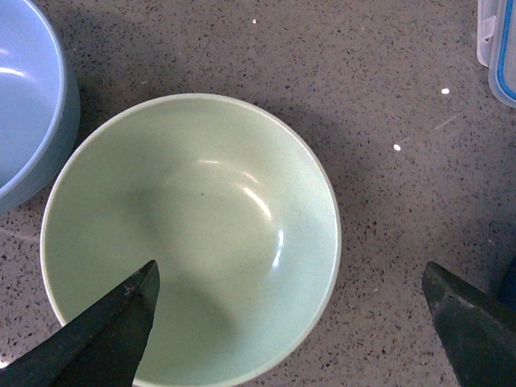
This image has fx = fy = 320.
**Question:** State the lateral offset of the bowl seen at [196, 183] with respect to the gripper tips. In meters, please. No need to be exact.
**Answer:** 0.05 to the left

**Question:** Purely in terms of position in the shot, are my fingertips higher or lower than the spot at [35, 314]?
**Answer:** higher

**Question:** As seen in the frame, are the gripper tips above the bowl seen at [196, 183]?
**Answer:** no

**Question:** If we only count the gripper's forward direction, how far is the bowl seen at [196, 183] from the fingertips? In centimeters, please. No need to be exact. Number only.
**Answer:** 10

